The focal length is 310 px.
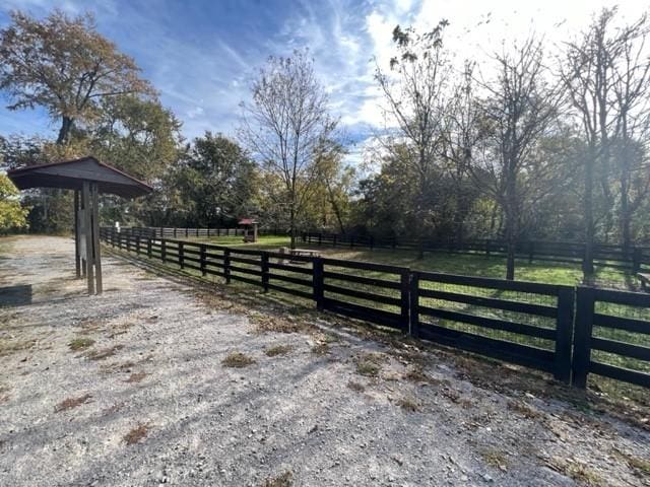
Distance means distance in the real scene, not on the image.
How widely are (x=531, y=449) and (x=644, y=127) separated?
1141 centimetres

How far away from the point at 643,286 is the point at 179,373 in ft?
34.7

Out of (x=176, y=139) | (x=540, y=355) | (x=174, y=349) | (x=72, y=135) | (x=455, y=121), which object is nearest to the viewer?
(x=540, y=355)

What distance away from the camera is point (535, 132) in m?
7.77

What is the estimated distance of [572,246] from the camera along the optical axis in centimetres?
1260

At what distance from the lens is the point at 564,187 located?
844 centimetres

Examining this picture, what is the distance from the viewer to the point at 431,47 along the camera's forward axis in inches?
488

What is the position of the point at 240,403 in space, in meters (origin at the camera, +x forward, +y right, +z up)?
(2.74, -0.76, -1.43)

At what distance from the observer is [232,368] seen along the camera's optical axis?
3406 millimetres

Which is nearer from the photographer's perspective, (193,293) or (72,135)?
(193,293)

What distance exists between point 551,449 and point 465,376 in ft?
3.51

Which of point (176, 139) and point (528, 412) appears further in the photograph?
point (176, 139)

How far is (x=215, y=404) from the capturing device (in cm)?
273

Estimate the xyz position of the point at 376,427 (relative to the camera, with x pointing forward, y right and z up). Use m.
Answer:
(2.41, 0.40, -1.45)

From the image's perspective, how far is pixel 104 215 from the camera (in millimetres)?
30609

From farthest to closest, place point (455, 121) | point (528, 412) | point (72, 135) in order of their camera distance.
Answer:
1. point (72, 135)
2. point (455, 121)
3. point (528, 412)

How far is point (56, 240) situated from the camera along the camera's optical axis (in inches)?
849

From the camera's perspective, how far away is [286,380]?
3148mm

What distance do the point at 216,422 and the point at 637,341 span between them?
218 inches

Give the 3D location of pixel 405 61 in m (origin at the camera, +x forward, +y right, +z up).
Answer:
(12.91, 3.40, 7.67)

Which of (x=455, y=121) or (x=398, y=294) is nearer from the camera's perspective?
(x=398, y=294)

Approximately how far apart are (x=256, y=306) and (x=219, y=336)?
1535mm

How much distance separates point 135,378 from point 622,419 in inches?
175
